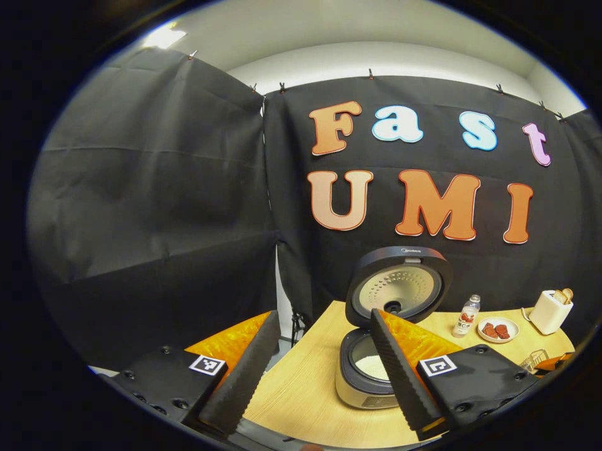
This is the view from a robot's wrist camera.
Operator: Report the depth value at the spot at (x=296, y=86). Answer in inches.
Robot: About 32.1 in.
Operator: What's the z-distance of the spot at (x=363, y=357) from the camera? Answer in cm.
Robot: About 39.0 cm.
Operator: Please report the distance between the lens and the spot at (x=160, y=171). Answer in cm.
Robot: About 50.4 cm.
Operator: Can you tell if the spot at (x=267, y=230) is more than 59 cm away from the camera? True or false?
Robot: True.
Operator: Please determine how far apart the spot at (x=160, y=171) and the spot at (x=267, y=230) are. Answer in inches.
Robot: About 24.1 in.
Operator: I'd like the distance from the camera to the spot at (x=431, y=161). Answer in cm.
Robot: About 63.6 cm.
